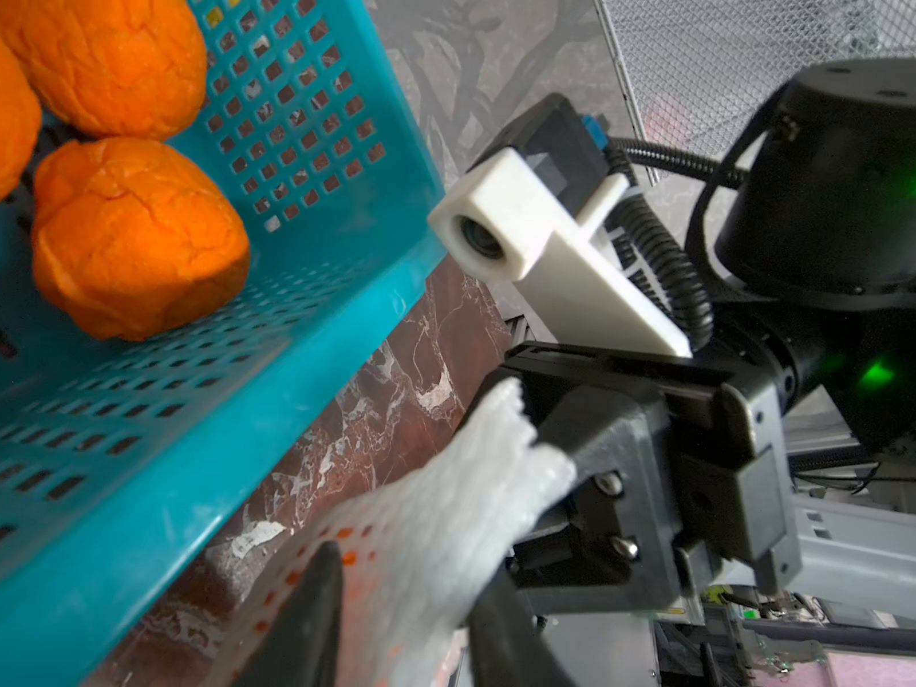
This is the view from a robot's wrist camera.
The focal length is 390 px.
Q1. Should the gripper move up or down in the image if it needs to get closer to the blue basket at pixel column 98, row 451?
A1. Up

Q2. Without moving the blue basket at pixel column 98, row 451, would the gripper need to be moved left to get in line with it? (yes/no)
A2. Yes

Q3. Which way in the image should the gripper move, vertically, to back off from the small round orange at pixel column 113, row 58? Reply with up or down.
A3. Down

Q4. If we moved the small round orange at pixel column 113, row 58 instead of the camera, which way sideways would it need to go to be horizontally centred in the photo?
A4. Right

